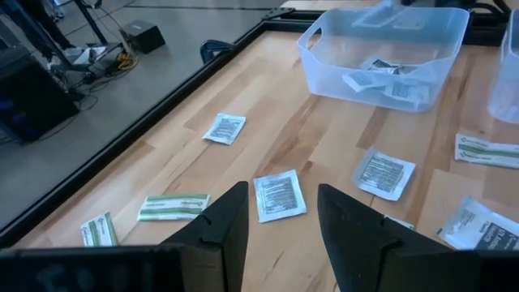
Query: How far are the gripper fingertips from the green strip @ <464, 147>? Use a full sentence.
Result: The distance from the fingertips to the green strip @ <464, 147> is 283 millimetres.
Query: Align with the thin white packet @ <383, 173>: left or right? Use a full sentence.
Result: Aligning the TCP with the thin white packet @ <383, 173> requires a shift to the right.
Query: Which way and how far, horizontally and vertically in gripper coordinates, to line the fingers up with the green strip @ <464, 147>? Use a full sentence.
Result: The alignment correction needed for the green strip @ <464, 147> in gripper coordinates is 216 millimetres right and 43 millimetres down.
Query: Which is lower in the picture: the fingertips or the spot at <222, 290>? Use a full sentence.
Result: The spot at <222, 290> is lower in the picture.
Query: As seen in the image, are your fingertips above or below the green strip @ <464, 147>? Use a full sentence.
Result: The fingertips appear below the green strip @ <464, 147> in the image.
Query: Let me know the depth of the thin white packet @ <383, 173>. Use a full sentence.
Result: The estimated depth of the thin white packet @ <383, 173> from the camera is 288 millimetres.
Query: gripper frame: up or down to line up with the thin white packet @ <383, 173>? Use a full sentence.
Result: In the gripper frame, the vertical direction toward the thin white packet @ <383, 173> is down.
